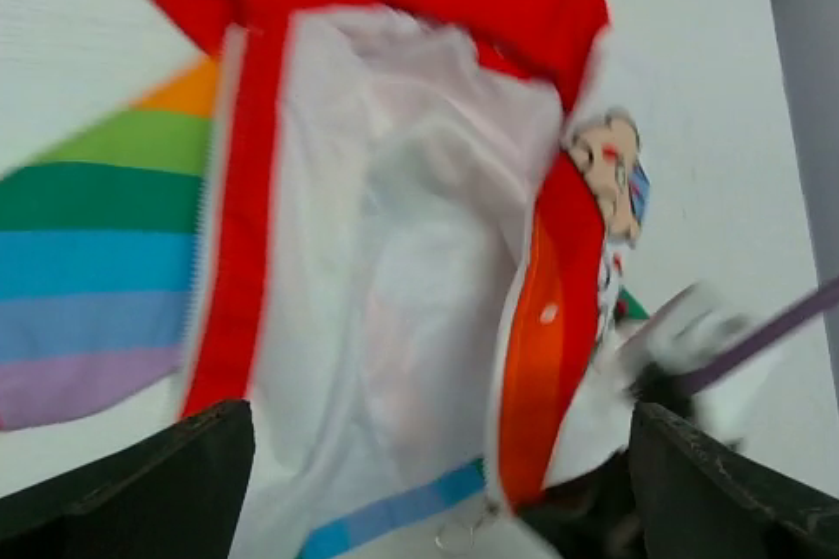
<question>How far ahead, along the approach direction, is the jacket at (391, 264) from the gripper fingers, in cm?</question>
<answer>~24.9 centimeters</answer>
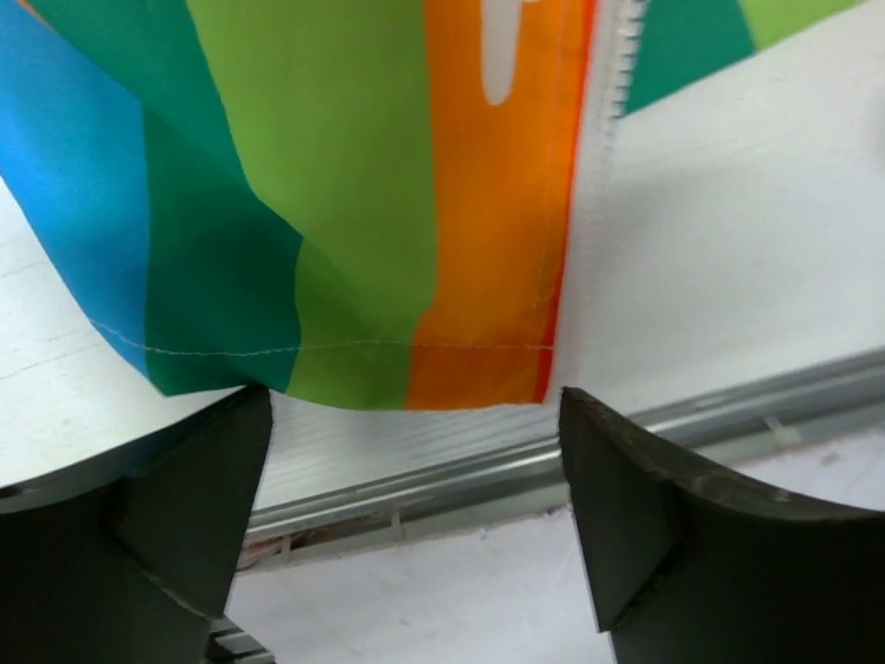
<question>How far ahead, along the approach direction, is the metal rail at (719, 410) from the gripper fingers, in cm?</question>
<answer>~2.1 centimeters</answer>
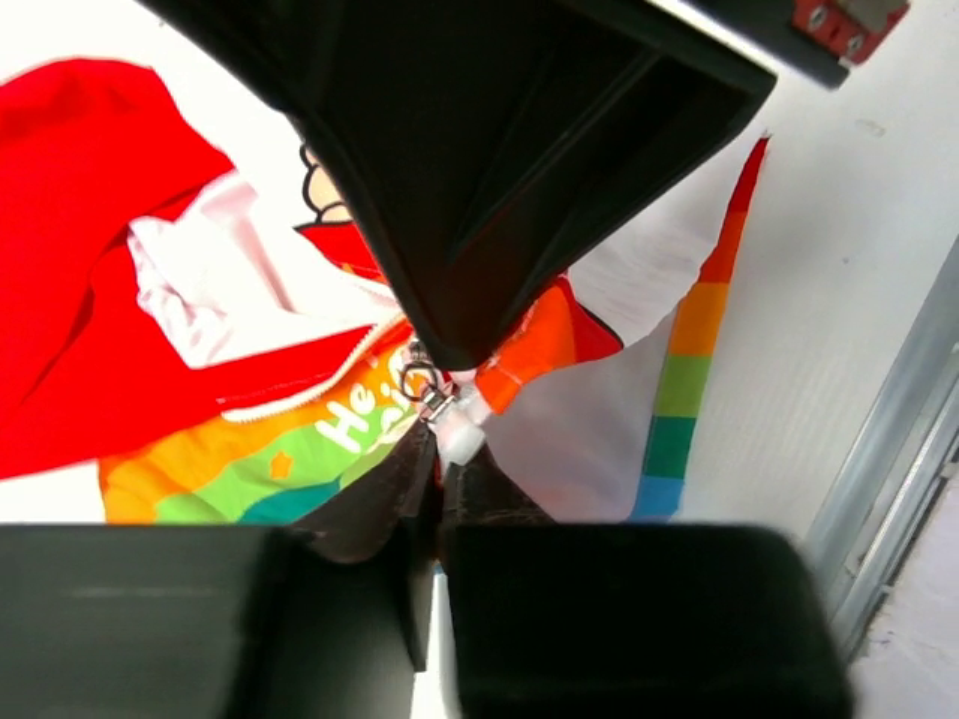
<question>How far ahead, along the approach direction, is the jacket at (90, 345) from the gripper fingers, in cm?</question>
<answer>~15.8 centimeters</answer>
